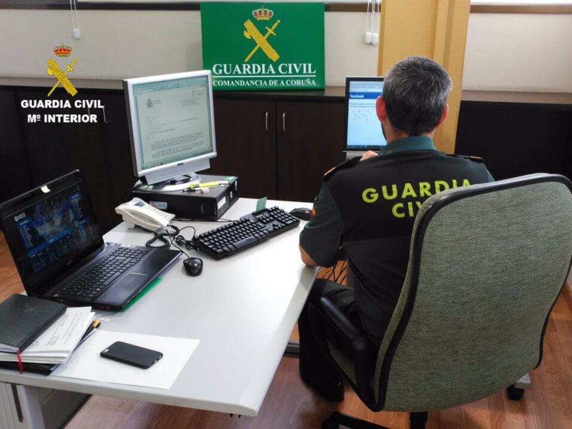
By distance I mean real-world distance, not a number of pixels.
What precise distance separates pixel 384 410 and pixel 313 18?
2307 mm

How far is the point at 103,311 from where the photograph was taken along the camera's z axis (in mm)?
1521

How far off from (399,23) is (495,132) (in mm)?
1155

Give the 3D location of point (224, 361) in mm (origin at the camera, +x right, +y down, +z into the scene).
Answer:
(-143, 342, 1308)

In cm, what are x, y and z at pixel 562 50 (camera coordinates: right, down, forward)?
(152, -90, 309)

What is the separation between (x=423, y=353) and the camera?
1345 millimetres

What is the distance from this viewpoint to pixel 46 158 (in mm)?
3543

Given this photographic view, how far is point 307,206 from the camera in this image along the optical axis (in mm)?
2235

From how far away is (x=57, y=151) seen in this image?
3.51 meters

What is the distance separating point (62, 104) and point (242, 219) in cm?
195

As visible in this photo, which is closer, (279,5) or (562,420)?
(562,420)

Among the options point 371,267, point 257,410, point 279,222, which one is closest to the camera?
point 257,410

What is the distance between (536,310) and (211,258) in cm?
97

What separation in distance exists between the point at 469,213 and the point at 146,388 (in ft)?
2.59

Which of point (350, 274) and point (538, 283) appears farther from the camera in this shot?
point (350, 274)

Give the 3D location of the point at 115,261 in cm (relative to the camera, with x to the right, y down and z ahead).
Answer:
(-53, 15, 174)

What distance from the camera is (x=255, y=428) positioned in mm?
2066

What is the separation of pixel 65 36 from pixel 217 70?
118cm

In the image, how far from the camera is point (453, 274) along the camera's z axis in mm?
1219

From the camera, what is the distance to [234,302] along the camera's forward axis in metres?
1.56

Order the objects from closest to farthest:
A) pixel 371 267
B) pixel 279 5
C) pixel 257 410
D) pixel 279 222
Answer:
pixel 257 410 → pixel 371 267 → pixel 279 222 → pixel 279 5

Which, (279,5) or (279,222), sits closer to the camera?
(279,222)

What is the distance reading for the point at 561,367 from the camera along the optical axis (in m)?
2.41
